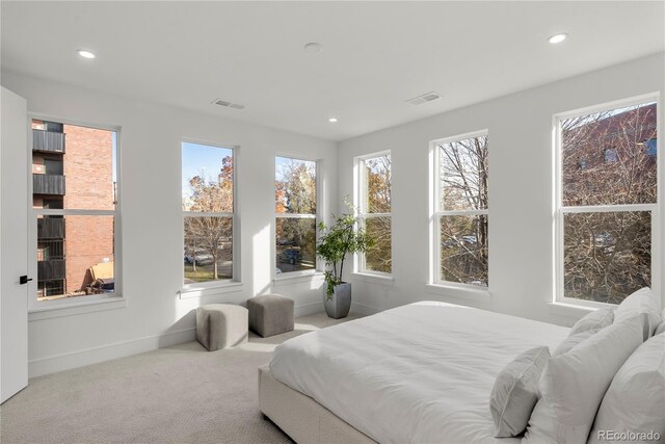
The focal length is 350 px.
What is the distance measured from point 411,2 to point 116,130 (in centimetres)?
320

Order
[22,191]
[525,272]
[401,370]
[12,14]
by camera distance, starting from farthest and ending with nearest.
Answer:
[525,272]
[22,191]
[12,14]
[401,370]

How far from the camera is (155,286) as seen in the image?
12.5ft

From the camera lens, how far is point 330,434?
1.77m

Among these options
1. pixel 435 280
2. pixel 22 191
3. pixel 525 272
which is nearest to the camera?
pixel 22 191

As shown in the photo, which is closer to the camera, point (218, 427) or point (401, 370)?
point (401, 370)

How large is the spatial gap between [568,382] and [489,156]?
3037mm

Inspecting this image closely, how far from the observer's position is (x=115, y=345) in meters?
3.54

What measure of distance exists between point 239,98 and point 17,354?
9.66 ft

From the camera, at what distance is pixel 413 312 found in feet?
9.57

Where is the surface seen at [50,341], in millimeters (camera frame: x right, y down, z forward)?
(-2596, 1100, 3176)

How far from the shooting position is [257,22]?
88.2 inches

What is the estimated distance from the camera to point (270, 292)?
479 centimetres

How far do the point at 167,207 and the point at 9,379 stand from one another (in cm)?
195

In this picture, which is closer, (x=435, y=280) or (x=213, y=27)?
(x=213, y=27)

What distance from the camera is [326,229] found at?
17.8 feet

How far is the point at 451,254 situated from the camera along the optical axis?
429 cm

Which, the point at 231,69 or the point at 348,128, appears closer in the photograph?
the point at 231,69

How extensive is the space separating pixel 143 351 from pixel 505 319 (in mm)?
3574

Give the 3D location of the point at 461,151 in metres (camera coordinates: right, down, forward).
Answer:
(1.58, -0.86, 4.21)

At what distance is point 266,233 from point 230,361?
1.81 meters

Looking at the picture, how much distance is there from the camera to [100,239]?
3.56m

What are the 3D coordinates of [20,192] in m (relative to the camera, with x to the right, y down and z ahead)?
(-2.56, -0.24, 2.83)
